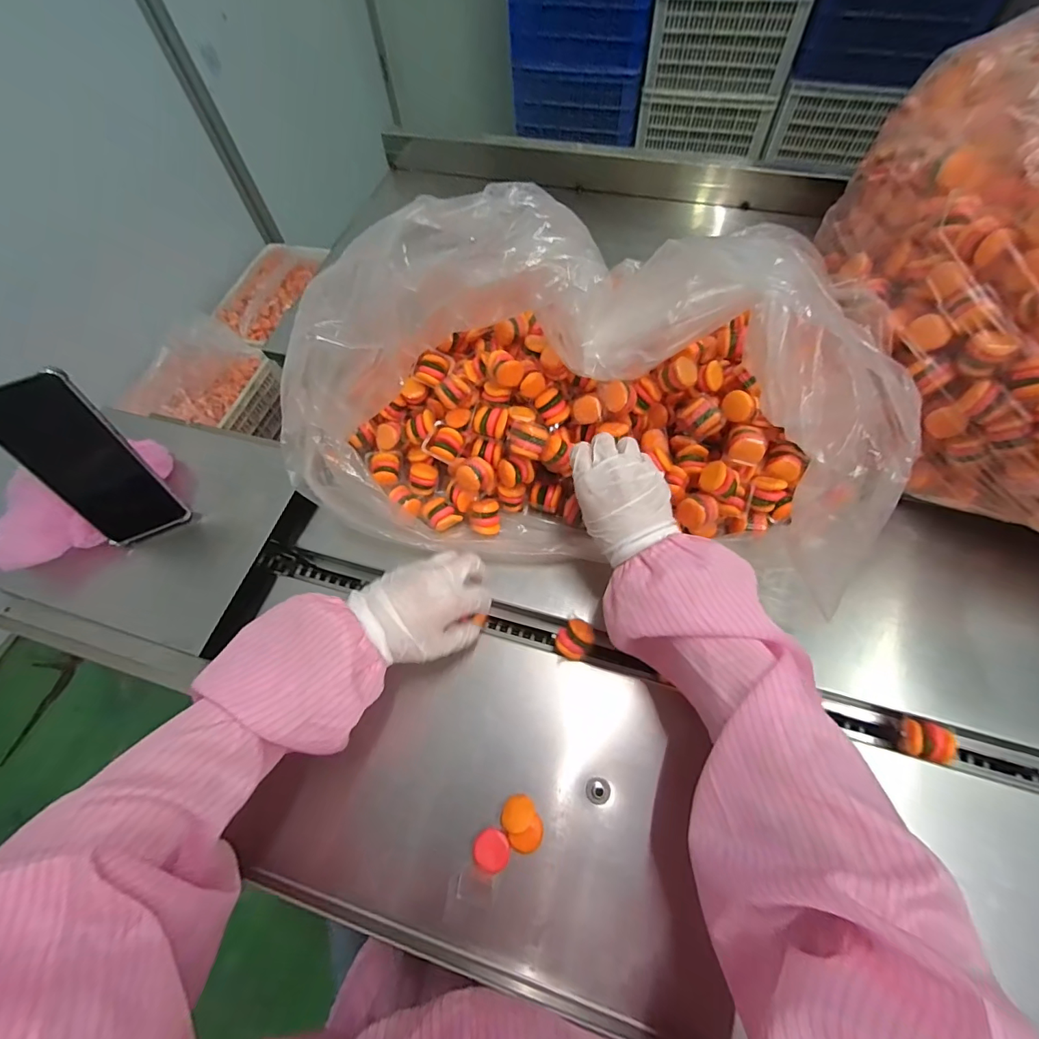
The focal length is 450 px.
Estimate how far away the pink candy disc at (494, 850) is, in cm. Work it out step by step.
Opposite edges: (491, 827), (491, 874)
Actual size ≈ 3.8 cm
Size in the image = 874 - 827 = 47 px
Depth = focal length × actual size / size in the image = 450 × 3.8 / 47 = 36.4 cm
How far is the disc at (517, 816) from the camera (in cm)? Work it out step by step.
Opposite edges: (517, 794), (517, 833)
Actual size ≈ 3.2 cm
Size in the image = 833 - 794 = 39 px
Depth = focal length × actual size / size in the image = 450 × 3.2 / 39 = 36.9 cm
